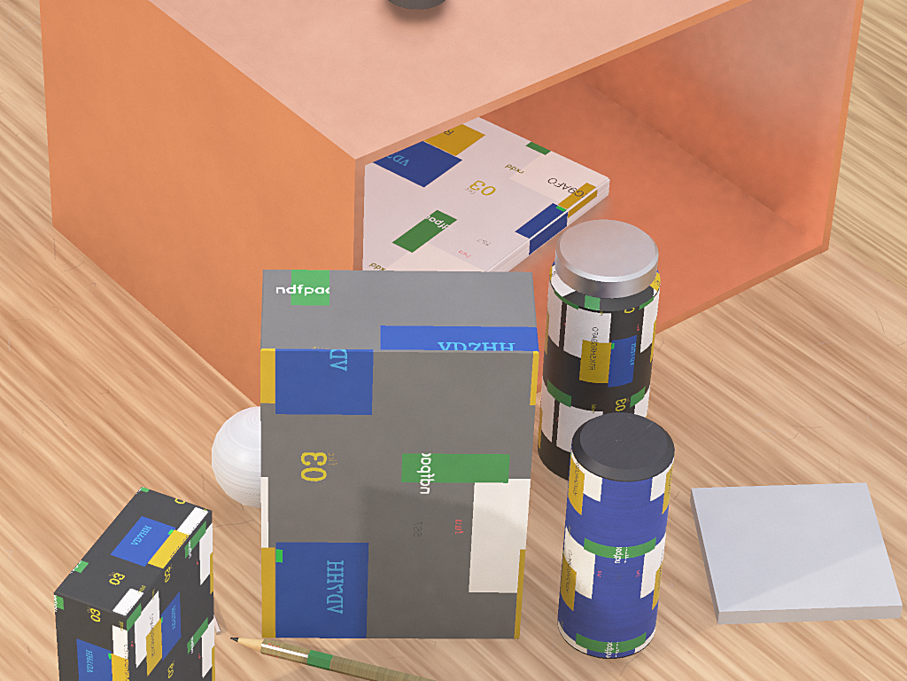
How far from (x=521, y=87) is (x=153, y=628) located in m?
0.391

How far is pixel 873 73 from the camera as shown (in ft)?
10.360

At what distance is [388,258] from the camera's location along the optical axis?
1836mm

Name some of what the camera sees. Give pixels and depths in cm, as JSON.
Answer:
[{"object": "can", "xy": [615, 535], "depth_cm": 153.7}, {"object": "box", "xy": [395, 452], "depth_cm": 152.1}]

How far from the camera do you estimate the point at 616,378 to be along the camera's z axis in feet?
5.419

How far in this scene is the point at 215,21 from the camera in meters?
1.657

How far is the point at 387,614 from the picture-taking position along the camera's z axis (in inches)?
62.66

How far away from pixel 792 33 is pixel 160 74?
39.9 centimetres

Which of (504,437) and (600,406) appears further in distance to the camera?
(600,406)

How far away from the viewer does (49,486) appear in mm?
1690

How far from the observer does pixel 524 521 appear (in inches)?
61.16

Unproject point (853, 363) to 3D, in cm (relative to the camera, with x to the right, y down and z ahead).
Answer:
(24.1, 1.4, 180.3)

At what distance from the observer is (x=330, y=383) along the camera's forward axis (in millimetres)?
1492

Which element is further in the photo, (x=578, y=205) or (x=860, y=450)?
(x=578, y=205)

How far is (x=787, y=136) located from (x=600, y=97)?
0.179 meters

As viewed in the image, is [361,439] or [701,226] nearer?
[361,439]

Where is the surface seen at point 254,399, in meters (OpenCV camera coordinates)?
(-0.116, 0.034, 1.751)

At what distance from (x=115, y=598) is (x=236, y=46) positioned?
1.272ft
